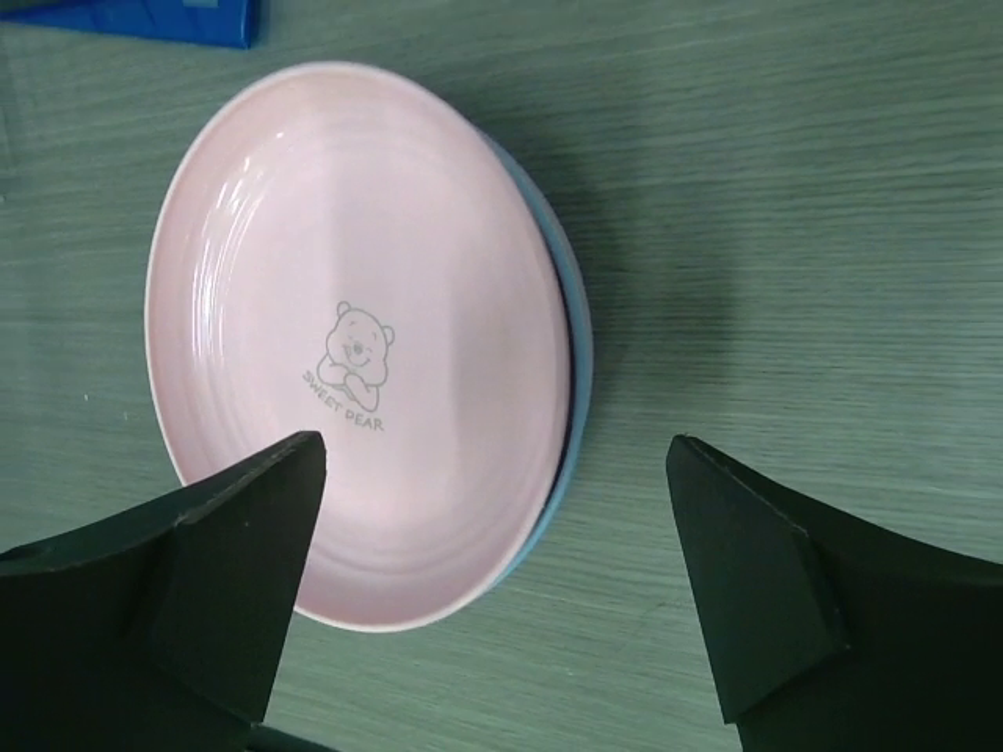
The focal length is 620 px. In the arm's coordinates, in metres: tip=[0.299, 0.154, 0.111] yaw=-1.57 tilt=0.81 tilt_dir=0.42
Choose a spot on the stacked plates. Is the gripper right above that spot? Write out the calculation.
Stacked plates: at (569, 361)
Where the gripper would land: (552, 412)
Offset right in the picture: about 0.004 m
Offset up in the picture: about 0.016 m
Picture right, in the arm's axes = (cos(yaw), sin(yaw)) = (cos(-1.57), sin(-1.57)) = (0.001, -1.000)
Picture up, in the arm's axes = (-sin(yaw), cos(yaw)) = (1.000, 0.001)
Move = offset right * picture right + offset up * picture up = 0.004 * (0.001, -1.000) + 0.016 * (1.000, 0.001) = (0.016, -0.004) m
Goal = tip + move = (0.299, 0.154) + (0.016, -0.004) = (0.315, 0.150) m
Length of the move = sqrt(0.016^2 + (-0.004)^2) = 0.016 m
Lined up (within 0.02 m)? 0.016 < 0.02, so yes
